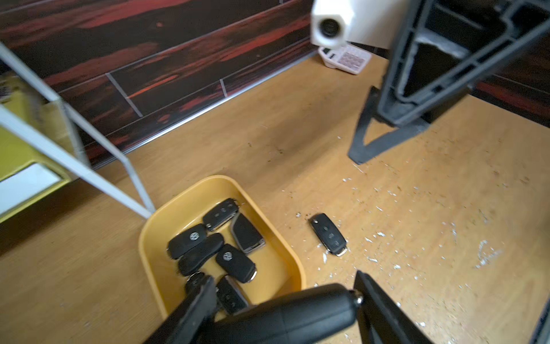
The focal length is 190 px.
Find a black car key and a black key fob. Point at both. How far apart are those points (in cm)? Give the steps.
Black car key: at (226, 209), depth ≈ 35.1 cm
Black key fob: at (232, 259), depth ≈ 30.4 cm
Offset across the image ≈ 6.9 cm
Depth offset = 35.1 - 30.4 = 4.7 cm
Distance = √(offset across the image² + depth offset²) = √(6.9² + 4.7²) = 8.3 cm
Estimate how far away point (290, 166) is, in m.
0.416
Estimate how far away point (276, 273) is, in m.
0.303
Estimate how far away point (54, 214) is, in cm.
39.1
